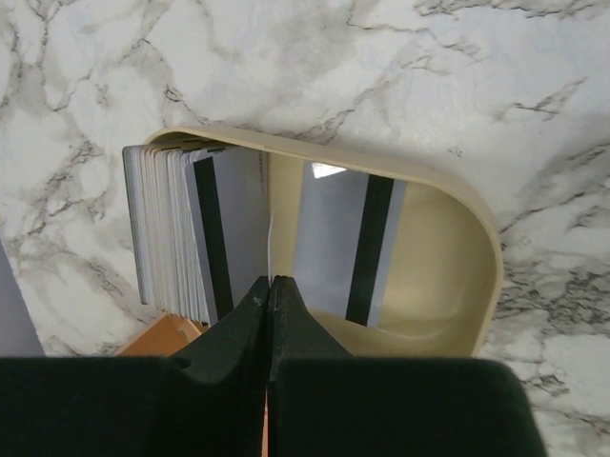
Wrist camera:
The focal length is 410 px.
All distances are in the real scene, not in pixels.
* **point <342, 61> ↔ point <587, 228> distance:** 133 mm
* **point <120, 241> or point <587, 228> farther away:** point <120, 241>
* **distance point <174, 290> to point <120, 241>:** 130 mm
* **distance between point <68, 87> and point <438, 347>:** 296 mm
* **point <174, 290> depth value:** 199 mm
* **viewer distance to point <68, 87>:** 287 mm
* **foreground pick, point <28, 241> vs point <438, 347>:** point <438, 347>
